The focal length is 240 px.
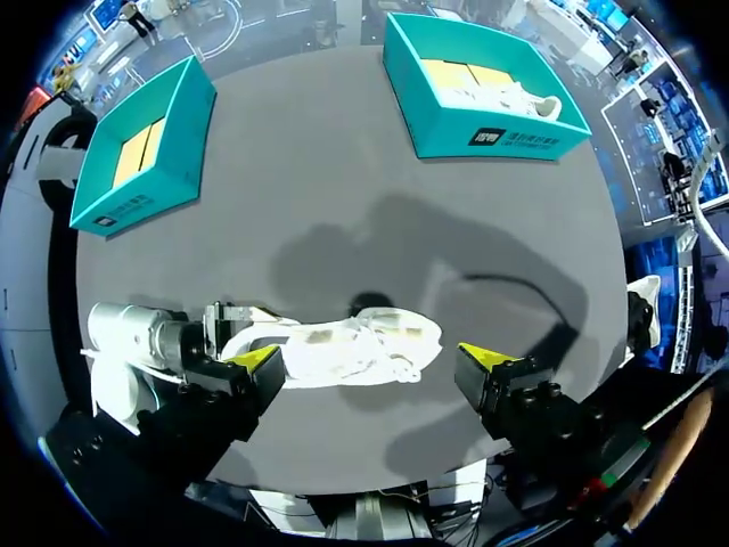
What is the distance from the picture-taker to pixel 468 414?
343 millimetres

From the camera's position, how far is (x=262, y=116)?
0.383 m

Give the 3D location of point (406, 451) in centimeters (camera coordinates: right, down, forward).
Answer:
(6.5, 33.6, 33.0)

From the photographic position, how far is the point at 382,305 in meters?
0.356

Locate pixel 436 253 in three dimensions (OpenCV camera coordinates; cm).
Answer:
(10.5, -1.5, 37.0)

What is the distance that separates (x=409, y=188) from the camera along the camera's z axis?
14.93 inches

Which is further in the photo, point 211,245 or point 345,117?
point 345,117

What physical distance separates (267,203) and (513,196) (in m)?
0.443

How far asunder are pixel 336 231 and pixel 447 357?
265 mm

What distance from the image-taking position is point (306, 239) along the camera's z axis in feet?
1.187

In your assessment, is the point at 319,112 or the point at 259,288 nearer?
the point at 259,288

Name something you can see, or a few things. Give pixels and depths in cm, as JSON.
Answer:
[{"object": "shoe", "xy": [343, 348], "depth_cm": 26.6}]

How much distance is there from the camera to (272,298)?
349 millimetres

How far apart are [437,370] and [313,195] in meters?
0.345

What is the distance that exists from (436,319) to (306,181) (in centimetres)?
30.3

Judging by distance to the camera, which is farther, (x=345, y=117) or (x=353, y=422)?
(x=345, y=117)

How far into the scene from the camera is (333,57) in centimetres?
40.9

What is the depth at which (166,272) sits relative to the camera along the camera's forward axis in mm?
340
